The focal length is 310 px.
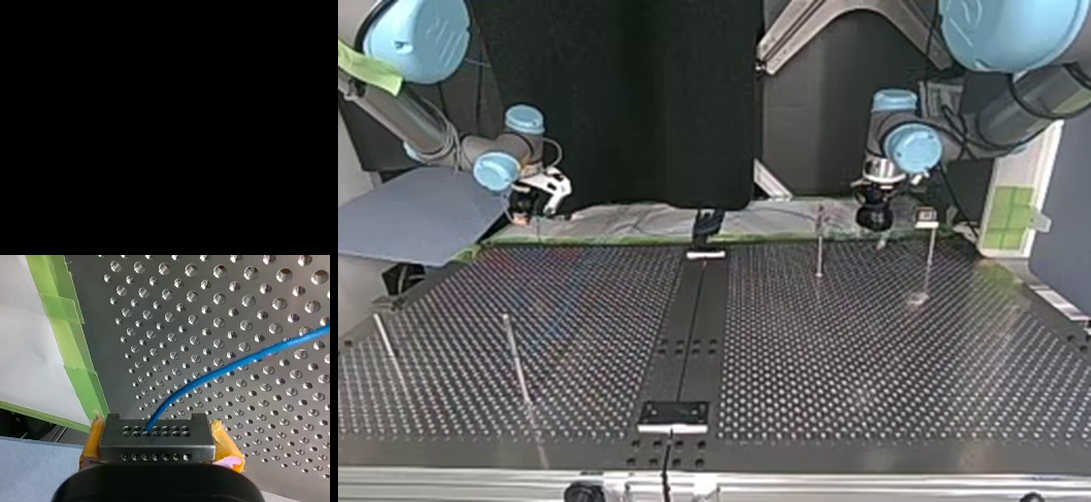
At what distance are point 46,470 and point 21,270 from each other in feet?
1.103

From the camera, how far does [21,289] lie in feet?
0.981

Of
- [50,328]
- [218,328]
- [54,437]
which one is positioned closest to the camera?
[218,328]

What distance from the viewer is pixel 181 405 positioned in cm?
33.0

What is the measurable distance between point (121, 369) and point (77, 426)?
187 mm

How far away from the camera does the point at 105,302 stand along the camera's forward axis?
269mm

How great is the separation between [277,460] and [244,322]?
17.4 cm

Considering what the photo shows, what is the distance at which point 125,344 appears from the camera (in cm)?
29.6

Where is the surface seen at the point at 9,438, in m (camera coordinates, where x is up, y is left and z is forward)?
(-0.096, 0.246, 0.481)

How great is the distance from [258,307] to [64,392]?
27.7cm

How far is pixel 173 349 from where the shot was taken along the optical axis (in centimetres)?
27.8

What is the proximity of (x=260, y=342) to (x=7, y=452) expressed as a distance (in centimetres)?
44.2

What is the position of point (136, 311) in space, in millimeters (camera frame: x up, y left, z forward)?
(57, 24, 262)

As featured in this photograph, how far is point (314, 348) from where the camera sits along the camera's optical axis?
22.8 cm

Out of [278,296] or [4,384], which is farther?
[4,384]

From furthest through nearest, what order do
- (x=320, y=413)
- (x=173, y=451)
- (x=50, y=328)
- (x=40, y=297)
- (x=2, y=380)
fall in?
(x=2, y=380) → (x=50, y=328) → (x=40, y=297) → (x=320, y=413) → (x=173, y=451)

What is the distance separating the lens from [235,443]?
339 mm

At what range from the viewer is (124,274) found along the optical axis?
0.793 ft

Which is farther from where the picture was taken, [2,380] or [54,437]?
[54,437]

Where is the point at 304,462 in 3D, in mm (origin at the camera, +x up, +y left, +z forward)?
(-85, -141, 319)

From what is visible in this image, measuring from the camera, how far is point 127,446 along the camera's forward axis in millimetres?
110

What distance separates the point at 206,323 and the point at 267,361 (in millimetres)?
57
